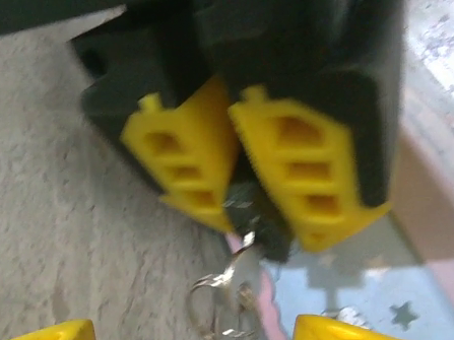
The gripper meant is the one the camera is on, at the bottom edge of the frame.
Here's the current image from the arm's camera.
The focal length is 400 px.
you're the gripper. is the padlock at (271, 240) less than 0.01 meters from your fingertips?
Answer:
no
